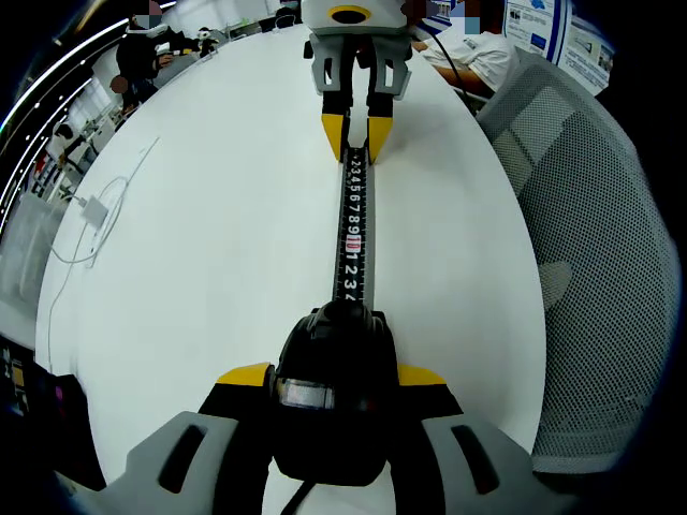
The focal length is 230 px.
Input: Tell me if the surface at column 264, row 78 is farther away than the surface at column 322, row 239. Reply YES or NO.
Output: YES
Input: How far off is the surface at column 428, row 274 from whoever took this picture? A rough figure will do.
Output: 166 mm
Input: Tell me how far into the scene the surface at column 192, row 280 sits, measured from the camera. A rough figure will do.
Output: 174 mm
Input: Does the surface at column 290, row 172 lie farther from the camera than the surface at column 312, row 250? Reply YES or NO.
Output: YES
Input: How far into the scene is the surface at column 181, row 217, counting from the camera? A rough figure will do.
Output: 206 mm
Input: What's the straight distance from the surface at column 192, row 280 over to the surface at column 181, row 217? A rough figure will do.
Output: 85 mm
